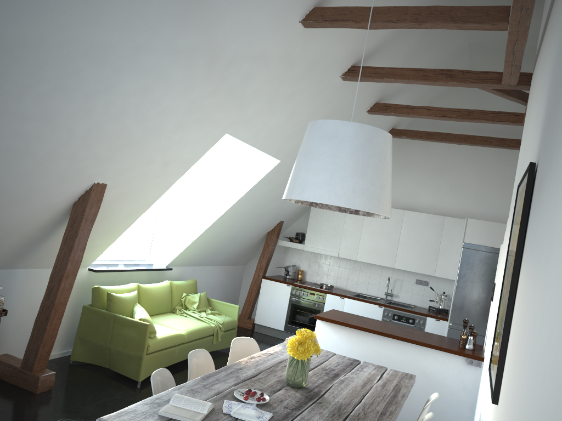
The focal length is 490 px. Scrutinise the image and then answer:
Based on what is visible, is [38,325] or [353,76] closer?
[38,325]

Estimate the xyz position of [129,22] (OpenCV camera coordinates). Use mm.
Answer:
(-950, -1180, 3046)

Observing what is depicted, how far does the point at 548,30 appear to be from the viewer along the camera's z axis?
131 inches

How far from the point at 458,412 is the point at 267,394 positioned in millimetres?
2574

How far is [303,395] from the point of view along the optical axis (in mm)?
2981

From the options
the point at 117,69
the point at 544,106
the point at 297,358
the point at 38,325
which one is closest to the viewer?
the point at 544,106

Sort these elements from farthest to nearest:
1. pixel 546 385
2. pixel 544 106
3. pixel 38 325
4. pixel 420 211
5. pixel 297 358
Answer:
pixel 420 211
pixel 38 325
pixel 297 358
pixel 544 106
pixel 546 385

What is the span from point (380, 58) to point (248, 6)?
7.83ft

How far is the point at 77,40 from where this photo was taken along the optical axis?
2.93m

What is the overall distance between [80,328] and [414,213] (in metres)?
4.90

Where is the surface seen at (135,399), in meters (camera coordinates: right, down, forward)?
(-1.32, 1.71, 4.39)

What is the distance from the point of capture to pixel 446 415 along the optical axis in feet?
15.2

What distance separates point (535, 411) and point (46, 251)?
4375mm

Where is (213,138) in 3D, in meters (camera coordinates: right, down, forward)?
(-0.66, -0.70, 4.75)

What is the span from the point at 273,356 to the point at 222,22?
2.53 meters

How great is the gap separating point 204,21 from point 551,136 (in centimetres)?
243

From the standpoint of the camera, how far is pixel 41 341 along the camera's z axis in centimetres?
419

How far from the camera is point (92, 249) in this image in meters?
5.04

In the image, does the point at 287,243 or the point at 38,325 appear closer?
the point at 38,325

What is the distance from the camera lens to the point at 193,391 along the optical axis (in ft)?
8.90

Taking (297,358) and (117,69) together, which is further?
(117,69)

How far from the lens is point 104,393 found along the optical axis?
4413mm

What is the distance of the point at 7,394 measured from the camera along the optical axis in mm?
4032
